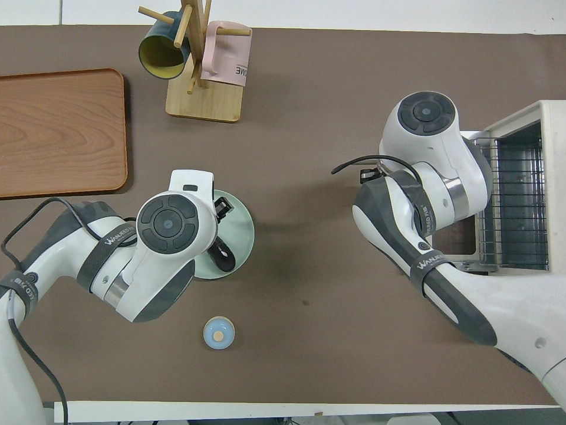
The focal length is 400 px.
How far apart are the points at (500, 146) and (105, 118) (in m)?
0.832
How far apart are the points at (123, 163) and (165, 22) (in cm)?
31.0
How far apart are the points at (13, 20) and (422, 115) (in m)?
0.871
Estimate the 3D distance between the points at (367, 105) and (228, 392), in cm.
67.2
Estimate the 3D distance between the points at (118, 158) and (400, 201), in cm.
57.5
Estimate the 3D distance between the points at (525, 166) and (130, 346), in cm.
90.3
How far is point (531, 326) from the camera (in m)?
0.387
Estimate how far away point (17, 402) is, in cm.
35.9
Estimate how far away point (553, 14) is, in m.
0.895
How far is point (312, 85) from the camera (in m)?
0.881
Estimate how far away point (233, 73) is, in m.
0.692
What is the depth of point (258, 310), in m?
0.839
